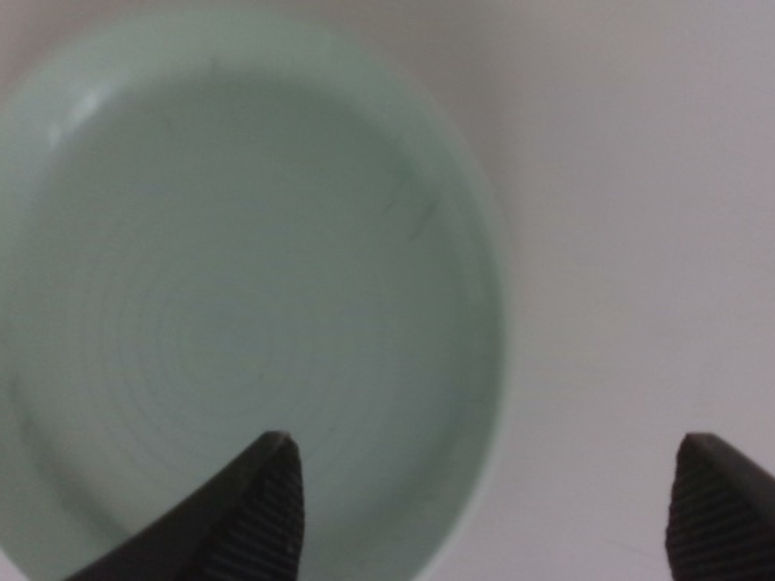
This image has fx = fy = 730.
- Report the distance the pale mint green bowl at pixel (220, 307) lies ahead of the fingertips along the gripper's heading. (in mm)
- 106 mm.
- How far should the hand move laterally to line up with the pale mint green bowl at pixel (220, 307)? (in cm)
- Left by 7.5 cm.
